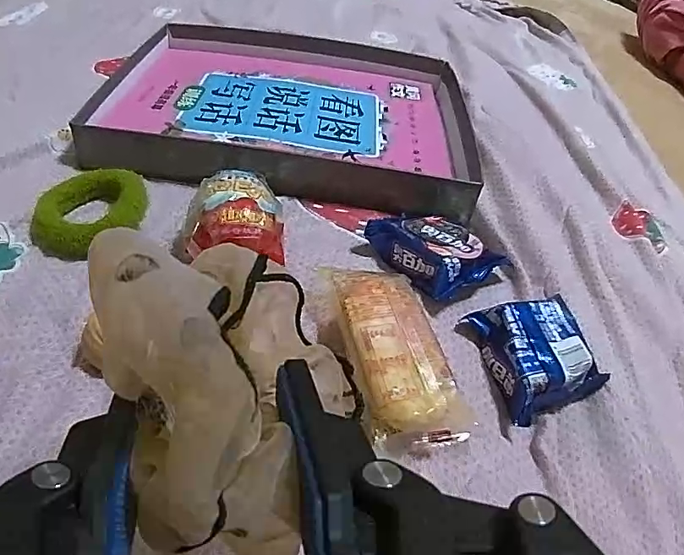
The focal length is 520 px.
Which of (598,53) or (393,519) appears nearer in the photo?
(393,519)

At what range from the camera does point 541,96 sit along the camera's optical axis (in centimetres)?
53.9

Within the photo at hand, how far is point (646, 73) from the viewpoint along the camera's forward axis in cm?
78.9

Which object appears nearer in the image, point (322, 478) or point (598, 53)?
point (322, 478)

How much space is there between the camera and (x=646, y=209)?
1.394ft

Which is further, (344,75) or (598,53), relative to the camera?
(598,53)

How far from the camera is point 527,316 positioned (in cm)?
27.0

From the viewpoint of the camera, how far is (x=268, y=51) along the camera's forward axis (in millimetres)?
511

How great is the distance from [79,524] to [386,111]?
45.5 centimetres

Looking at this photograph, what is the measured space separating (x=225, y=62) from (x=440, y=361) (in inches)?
15.90

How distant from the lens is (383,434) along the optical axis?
21.4 centimetres

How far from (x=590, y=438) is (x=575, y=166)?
29.2cm

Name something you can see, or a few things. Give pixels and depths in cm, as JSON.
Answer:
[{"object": "yellow-orange snack pack", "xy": [392, 361], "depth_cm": 22.6}, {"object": "beige plush toy", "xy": [198, 378], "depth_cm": 9.8}]

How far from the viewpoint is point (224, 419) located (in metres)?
0.097

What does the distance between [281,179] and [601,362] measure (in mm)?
242

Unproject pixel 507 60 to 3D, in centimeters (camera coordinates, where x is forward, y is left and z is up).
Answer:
(60.7, -22.6, 26.9)

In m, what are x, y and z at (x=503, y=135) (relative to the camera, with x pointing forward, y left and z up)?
(0.467, -0.158, 0.129)

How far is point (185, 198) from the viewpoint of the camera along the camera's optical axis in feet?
1.125
